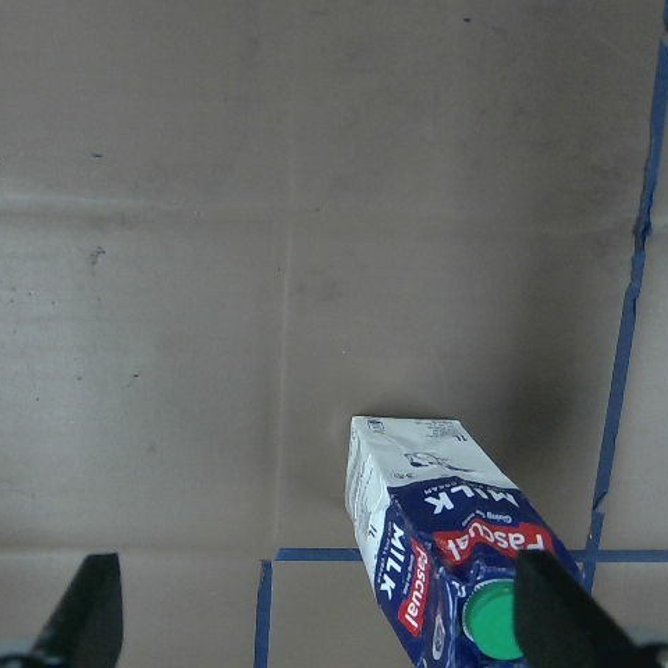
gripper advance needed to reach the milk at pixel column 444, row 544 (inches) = 4.7
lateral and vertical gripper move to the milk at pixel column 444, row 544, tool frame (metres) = right by 0.066, down by 0.046
